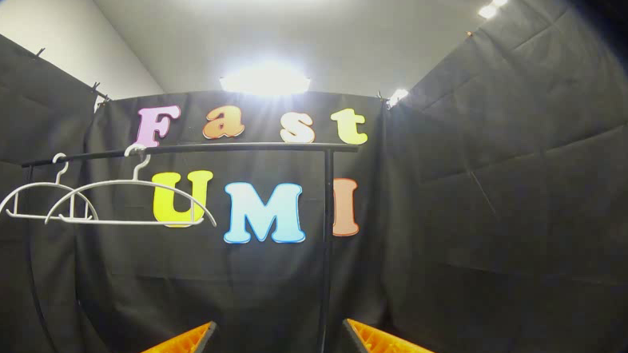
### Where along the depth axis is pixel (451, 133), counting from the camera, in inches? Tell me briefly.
Relative to the camera, pixel (451, 133) sits at a depth of 34.9 inches.

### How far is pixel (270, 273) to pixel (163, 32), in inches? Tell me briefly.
The distance from pixel (270, 273) to pixel (163, 32) is 94.5 inches.

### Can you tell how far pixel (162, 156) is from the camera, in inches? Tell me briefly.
Relative to the camera, pixel (162, 156) sits at a depth of 44.3 inches.

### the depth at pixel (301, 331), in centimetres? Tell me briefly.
The distance from the camera to pixel (301, 331) is 95.4 centimetres.

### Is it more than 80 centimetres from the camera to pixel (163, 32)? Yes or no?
yes

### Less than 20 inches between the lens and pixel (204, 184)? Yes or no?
no

